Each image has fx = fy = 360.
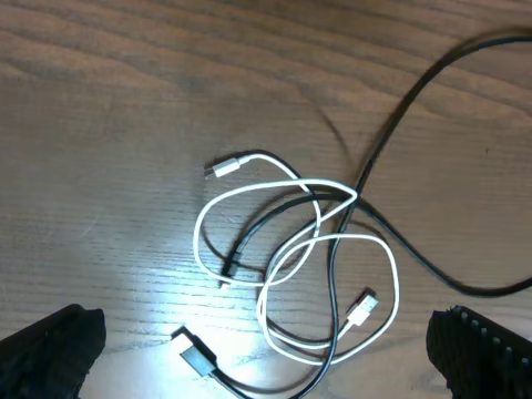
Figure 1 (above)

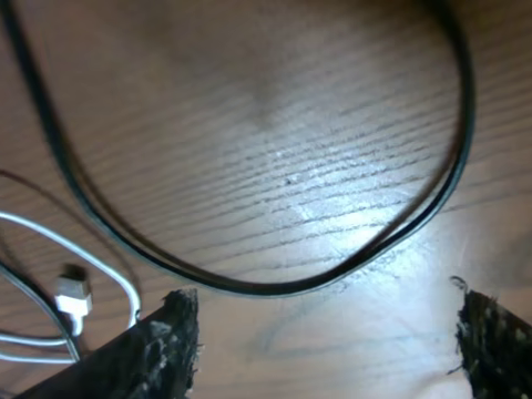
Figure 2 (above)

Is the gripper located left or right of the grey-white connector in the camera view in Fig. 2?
Right
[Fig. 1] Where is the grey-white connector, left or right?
Right
